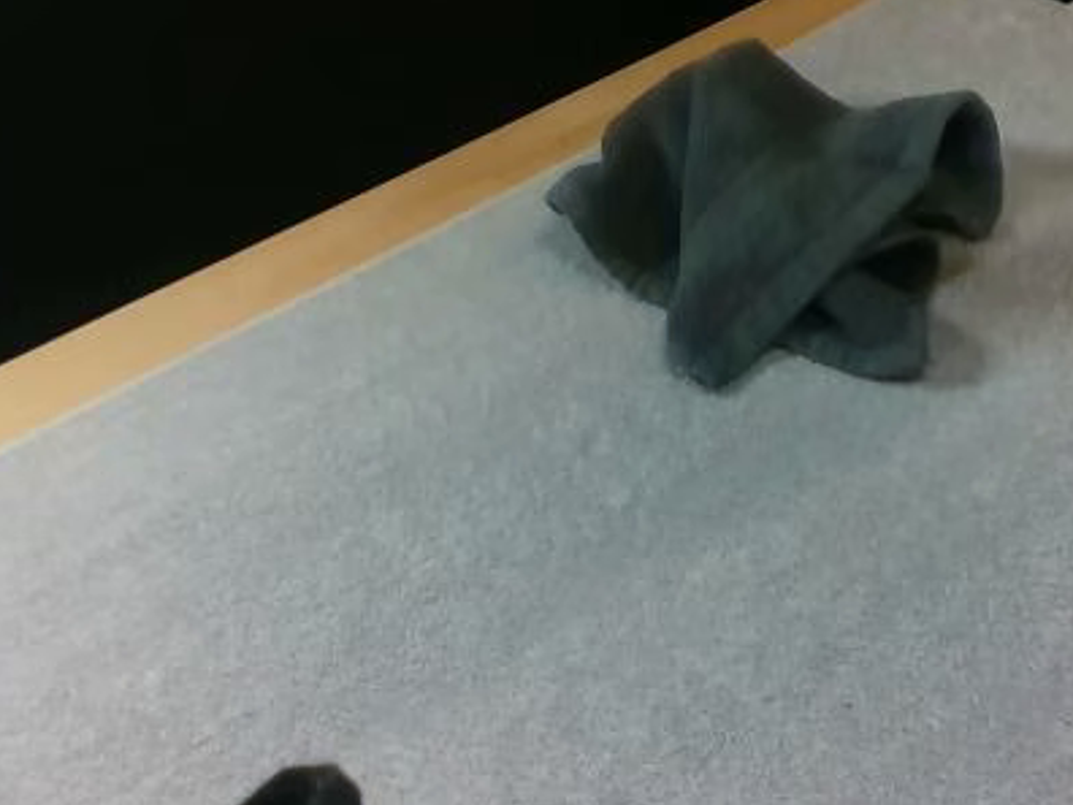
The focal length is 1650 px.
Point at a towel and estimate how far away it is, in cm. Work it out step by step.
Pixel: (776, 212)
Endpoints: (568, 176), (938, 263)
Size in the image = √((938 - 568)² + (263 - 176)²) = 380 px
Physical size ≈ 16.3 cm
Depth = focal length × physical size / size in the image = 1650 × 16.3 / 380 = 70.8 cm
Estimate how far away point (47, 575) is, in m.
0.598
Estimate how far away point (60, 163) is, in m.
0.934
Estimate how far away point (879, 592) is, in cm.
55.7
